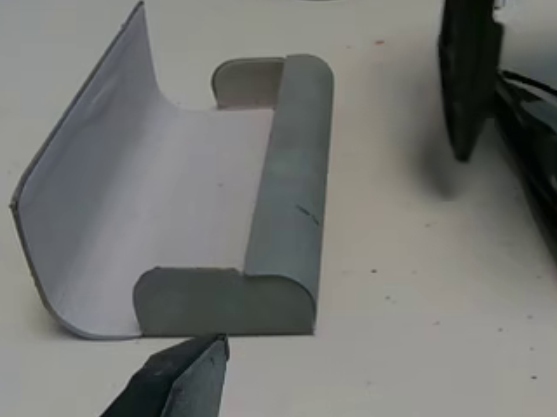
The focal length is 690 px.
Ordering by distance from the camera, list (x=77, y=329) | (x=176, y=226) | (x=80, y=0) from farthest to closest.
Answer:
(x=80, y=0), (x=176, y=226), (x=77, y=329)

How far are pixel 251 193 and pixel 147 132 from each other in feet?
0.201

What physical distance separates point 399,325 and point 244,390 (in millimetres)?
51

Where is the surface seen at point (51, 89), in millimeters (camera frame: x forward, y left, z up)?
(378, 116, 61)

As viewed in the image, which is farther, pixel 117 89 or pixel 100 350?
pixel 117 89

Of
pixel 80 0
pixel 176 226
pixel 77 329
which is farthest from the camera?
pixel 80 0

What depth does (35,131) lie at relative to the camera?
1.118 ft

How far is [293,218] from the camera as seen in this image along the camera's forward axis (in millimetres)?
222

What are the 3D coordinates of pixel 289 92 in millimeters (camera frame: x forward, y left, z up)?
(287, -5, 47)

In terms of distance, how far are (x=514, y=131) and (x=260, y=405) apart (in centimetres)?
15.6

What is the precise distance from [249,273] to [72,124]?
8.0 cm

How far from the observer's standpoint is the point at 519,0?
41.0 cm

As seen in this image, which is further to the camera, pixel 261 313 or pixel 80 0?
pixel 80 0

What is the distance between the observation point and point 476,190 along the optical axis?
0.260 meters

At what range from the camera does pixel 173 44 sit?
407 millimetres

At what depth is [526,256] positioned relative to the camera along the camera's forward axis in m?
0.226

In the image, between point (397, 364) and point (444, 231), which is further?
point (444, 231)

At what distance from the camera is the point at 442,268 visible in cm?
22.6

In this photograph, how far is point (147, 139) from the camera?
0.306 metres

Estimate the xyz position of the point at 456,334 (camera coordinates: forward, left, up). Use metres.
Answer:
(0.202, -0.054, -0.038)

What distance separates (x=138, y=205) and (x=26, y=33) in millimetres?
219

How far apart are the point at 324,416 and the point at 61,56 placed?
297 millimetres

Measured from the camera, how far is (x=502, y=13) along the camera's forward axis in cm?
39.8
